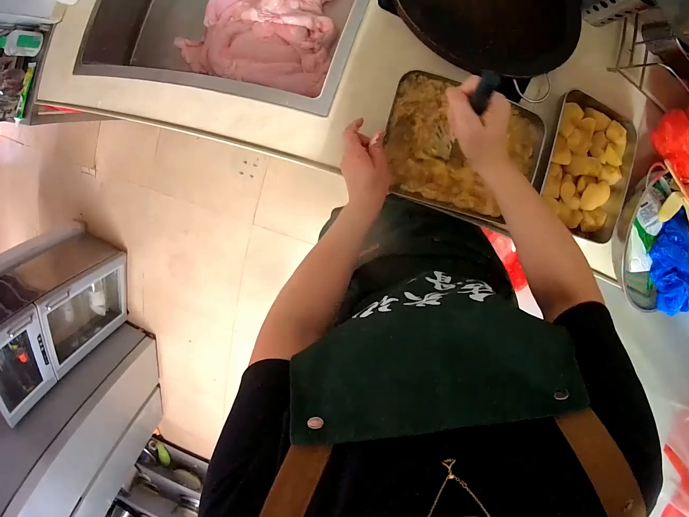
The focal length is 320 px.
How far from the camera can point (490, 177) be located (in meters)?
0.319

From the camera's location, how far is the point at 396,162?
0.495m

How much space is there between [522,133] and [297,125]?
1.257 ft

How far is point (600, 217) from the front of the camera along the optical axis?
479mm

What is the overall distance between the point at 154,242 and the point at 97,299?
1.678ft

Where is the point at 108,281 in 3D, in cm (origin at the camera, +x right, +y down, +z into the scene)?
(-131.2, 13.2, 144.3)

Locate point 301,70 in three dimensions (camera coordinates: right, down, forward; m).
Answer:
(-0.093, -0.390, 0.588)

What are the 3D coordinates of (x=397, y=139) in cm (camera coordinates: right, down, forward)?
(8.2, -18.9, 48.5)

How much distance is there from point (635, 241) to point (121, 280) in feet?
6.940

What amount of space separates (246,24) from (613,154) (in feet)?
2.604

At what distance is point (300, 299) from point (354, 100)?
0.328 meters

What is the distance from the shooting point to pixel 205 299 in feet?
5.207

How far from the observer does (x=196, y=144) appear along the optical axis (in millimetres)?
1282

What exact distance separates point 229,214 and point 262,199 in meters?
0.174

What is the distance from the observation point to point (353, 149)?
434mm

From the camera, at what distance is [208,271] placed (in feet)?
5.006

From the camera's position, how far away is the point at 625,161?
0.426 metres

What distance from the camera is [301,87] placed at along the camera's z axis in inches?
23.71
